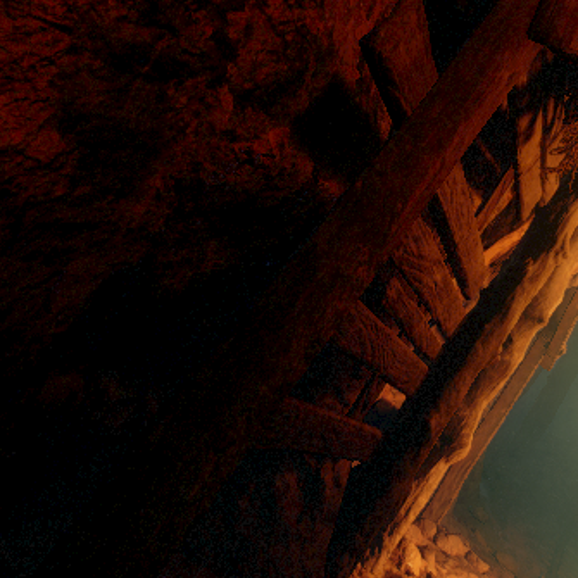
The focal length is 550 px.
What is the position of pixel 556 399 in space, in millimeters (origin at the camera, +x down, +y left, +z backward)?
(2606, -6485, -12981)

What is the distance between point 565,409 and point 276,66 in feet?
61.0

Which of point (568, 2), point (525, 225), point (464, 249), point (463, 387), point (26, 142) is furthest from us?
point (525, 225)

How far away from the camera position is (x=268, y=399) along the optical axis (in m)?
1.93

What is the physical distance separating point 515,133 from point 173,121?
1.96m

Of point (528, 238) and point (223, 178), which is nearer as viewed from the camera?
point (223, 178)

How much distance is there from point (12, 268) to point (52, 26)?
681 mm

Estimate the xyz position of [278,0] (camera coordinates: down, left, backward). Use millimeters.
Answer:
(-970, 32, -1753)

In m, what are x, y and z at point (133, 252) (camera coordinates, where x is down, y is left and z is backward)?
(-0.15, 0.53, -2.07)

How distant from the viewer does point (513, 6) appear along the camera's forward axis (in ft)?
6.04

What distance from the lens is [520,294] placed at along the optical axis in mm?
3990

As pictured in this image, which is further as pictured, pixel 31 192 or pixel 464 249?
pixel 464 249

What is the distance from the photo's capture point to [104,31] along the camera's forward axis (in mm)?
1451

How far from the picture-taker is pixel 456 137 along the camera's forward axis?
6.12 feet

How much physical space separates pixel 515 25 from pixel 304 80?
813mm

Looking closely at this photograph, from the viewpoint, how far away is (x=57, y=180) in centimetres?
162

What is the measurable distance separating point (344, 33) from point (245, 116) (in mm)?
519

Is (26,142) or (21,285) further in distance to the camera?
(21,285)

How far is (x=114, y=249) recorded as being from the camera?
1977 mm

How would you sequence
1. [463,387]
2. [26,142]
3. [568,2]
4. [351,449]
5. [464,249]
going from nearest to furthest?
[26,142] → [568,2] → [464,249] → [351,449] → [463,387]

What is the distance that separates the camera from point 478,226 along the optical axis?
11.2 feet

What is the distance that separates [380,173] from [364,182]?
0.21 ft

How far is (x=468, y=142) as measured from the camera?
6.30ft
